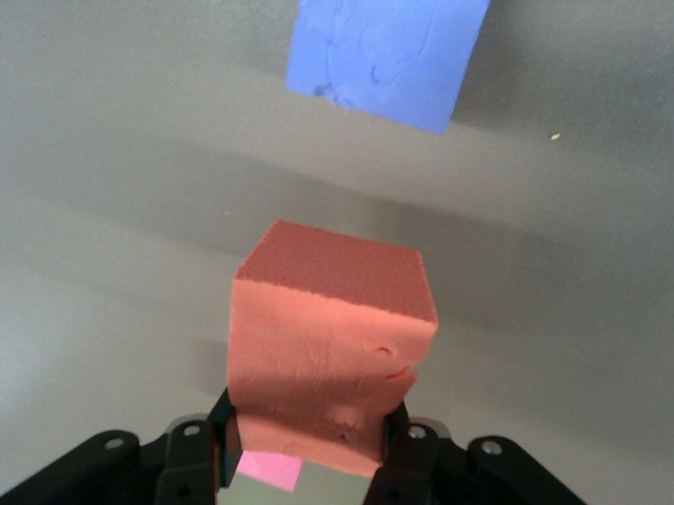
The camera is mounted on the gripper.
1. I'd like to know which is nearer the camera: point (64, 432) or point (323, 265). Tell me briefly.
Should be point (323, 265).
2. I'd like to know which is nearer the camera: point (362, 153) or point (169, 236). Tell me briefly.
Should be point (362, 153).
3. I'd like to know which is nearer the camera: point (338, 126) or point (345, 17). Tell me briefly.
Should be point (345, 17).
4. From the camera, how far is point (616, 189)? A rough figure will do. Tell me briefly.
The camera is 20 cm from point (616, 189).
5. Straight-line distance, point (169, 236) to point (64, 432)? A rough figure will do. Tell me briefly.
It comes to 30 cm.
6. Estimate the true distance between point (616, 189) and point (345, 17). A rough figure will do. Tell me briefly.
Best guess: 15 cm.
